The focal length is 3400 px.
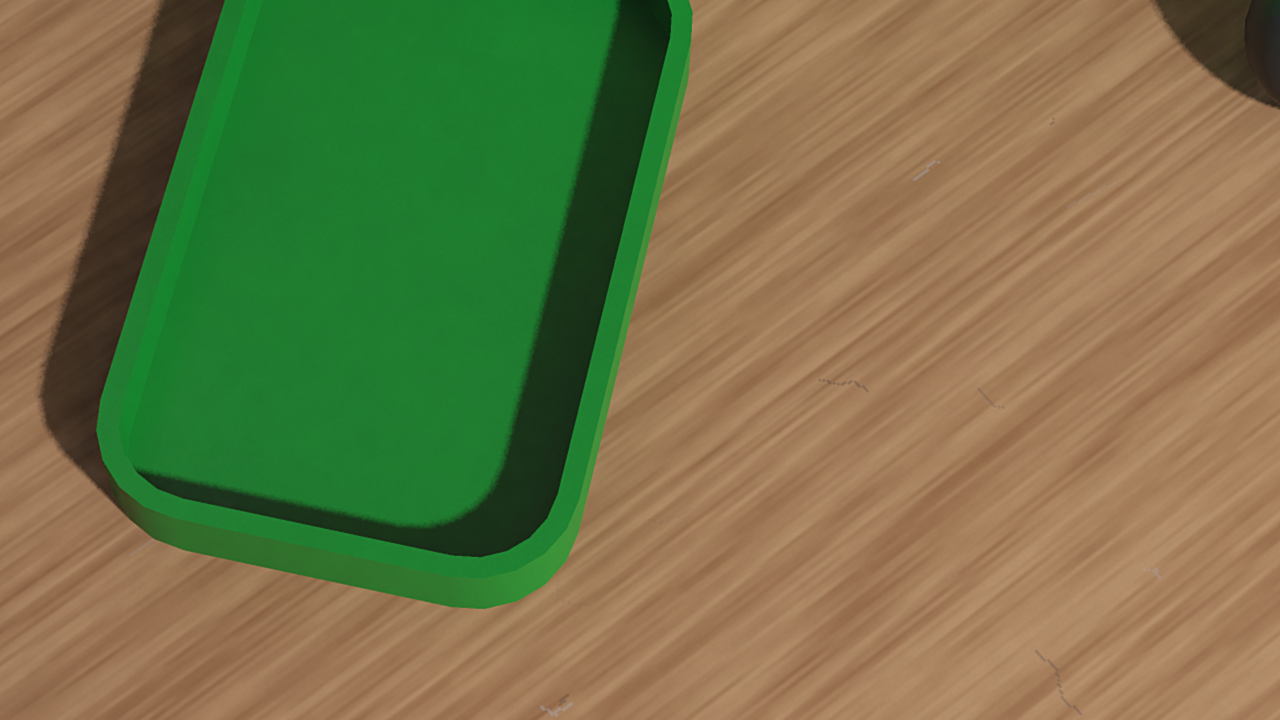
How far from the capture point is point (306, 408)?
77.7 centimetres

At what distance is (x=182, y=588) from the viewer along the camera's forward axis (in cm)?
76.2

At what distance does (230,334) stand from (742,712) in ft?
0.484

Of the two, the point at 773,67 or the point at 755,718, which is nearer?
the point at 755,718

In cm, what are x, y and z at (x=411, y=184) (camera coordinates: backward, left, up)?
(-80.2, 5.4, 4.1)

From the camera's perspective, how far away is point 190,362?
781mm

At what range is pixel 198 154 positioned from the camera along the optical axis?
2.578 feet

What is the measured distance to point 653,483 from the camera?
2.541ft

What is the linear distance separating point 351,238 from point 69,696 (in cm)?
12.6

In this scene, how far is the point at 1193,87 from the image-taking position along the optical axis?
82.1 cm

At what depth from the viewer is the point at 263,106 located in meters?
0.810

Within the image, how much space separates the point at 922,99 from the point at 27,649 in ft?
0.814

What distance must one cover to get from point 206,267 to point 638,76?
113 millimetres

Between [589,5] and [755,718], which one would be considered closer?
[755,718]

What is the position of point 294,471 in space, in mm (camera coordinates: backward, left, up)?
(-771, 78, -25)

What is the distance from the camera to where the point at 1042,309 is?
2.608 ft

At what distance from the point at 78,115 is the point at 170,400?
80mm

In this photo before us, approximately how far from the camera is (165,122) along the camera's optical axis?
0.811 m

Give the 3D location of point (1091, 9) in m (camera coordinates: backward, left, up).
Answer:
(-0.829, -0.110, 0.085)

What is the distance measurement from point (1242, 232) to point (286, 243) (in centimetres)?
22.5
